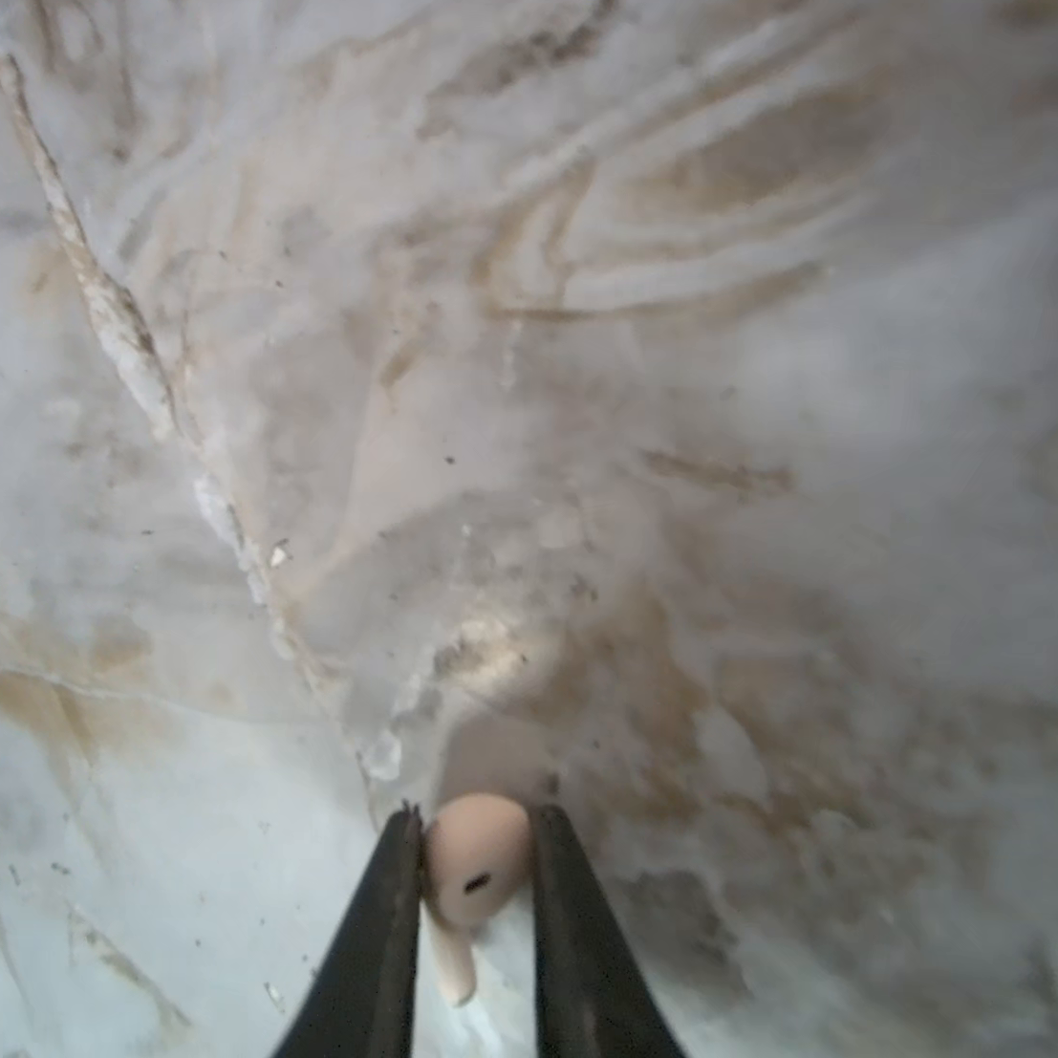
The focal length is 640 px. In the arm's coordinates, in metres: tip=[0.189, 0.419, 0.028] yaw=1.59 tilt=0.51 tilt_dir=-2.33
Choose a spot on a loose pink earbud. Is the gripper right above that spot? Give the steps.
Loose pink earbud: pixel (469, 849)
Spot straight below the gripper: (474, 840)
Error right in the picture ≈ -0.001 m
Error up in the picture ≈ -0.001 m
Picture right, in the arm's axes = (cos(yaw), sin(yaw)) = (cos(1.59), sin(1.59)) = (-0.019, 1.000)
Picture up, in the arm's axes = (-sin(yaw), cos(yaw)) = (-1.000, -0.019)
Move = error right × picture right + error up × picture up = -0.001 × (-0.019, 1.000) + (-0.001) × (-1.000, -0.019) = (0.001, -0.001) m
Target = tip + move = (0.189, 0.419) + (0.001, -0.001) = (0.190, 0.418) m
Distance to move = √(0.001² + (-0.001)²) = 0.001 m
Lined up (within 0.02 m)? 0.001 < 0.02, so yes
